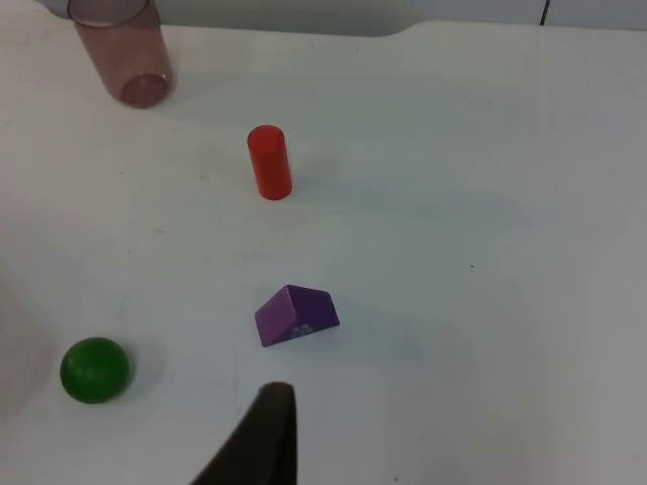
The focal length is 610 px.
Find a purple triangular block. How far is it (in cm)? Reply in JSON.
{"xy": [295, 314], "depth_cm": 42.1}
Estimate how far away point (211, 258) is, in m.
0.491
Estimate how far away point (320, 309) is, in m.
0.440
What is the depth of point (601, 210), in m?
0.495
